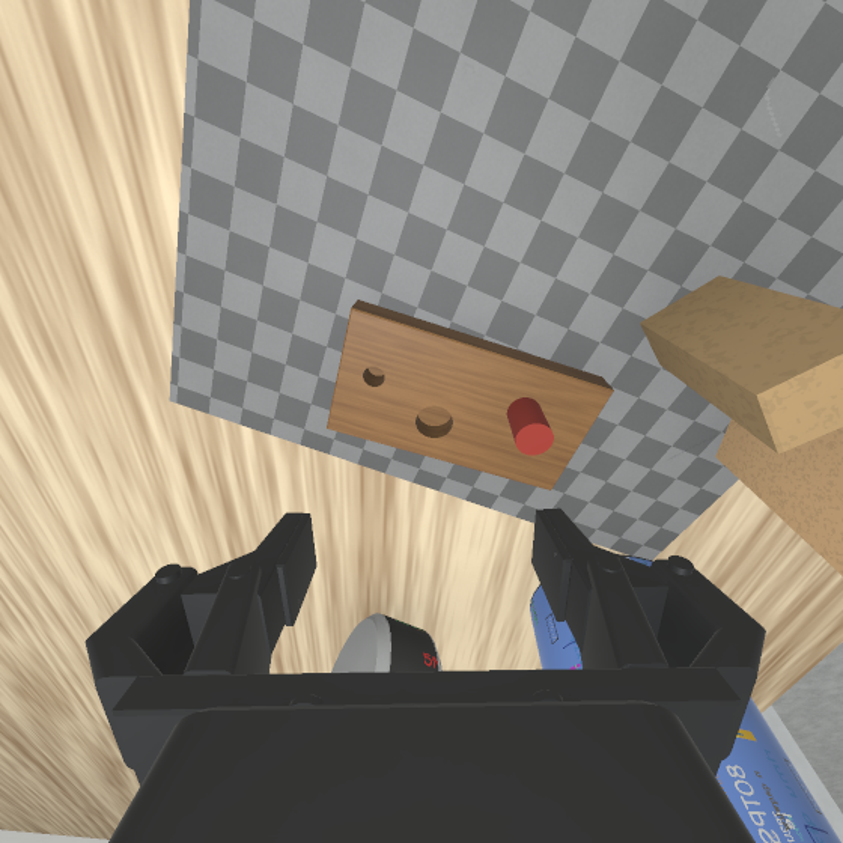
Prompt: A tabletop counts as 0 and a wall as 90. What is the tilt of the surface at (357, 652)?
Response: around 90°

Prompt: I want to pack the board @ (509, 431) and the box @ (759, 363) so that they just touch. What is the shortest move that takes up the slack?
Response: around 0.02 metres

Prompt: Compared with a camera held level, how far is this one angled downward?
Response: around 60°

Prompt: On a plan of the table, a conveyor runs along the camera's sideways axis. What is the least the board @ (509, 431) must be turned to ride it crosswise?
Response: around 78°

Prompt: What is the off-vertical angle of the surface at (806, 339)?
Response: around 0°

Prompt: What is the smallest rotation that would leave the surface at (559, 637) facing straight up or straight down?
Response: around 90°

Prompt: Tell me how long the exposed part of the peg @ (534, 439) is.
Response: around 0.02 metres

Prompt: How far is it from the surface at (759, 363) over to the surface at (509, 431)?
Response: around 0.07 metres

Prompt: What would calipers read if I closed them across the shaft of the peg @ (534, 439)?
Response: around 0.01 metres

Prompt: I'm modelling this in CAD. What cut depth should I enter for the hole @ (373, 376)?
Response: around 0.01 metres

